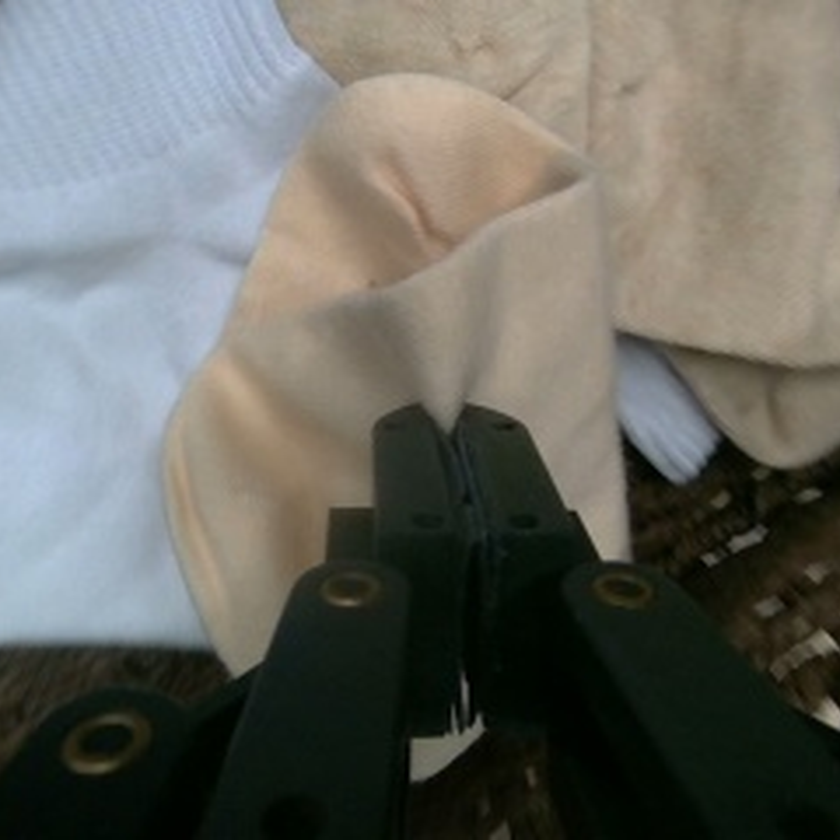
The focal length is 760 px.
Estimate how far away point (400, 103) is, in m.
0.118
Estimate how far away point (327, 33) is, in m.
0.138
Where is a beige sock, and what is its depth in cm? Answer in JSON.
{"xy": [425, 295], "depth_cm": 10.6}
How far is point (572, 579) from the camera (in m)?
0.073
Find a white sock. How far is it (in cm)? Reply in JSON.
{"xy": [120, 127], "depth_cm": 14.0}
